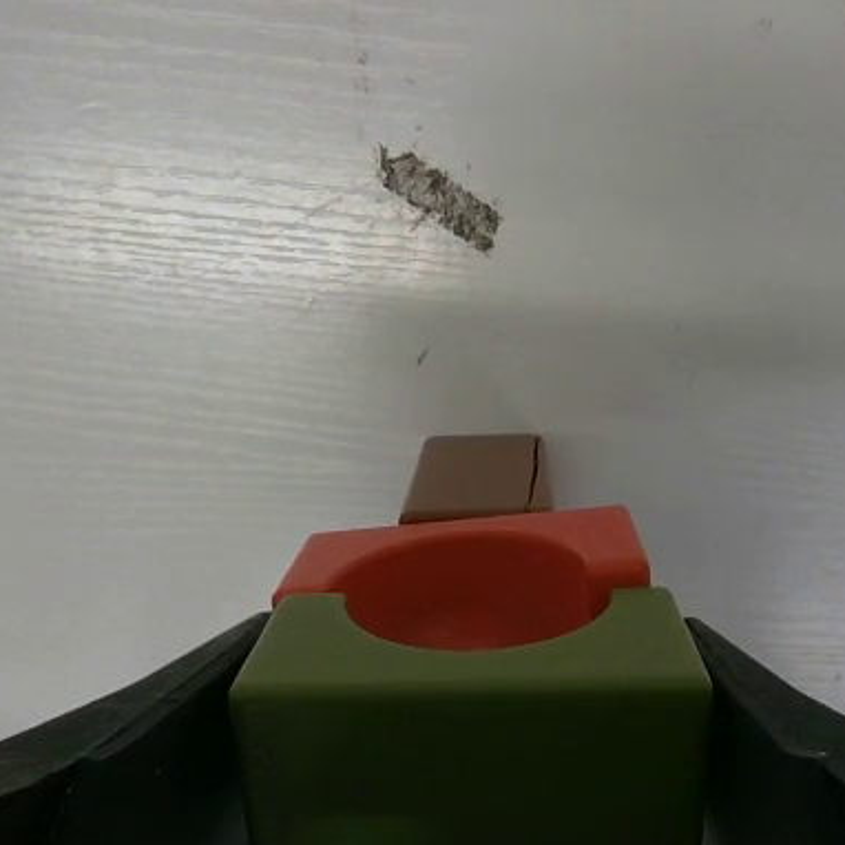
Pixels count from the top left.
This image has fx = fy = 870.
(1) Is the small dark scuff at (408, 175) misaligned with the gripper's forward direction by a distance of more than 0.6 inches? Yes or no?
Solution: Yes.
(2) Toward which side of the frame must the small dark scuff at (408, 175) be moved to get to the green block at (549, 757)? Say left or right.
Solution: right
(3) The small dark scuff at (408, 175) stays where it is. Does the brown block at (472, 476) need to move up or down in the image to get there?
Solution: up
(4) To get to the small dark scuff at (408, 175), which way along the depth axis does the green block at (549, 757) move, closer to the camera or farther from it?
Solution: farther
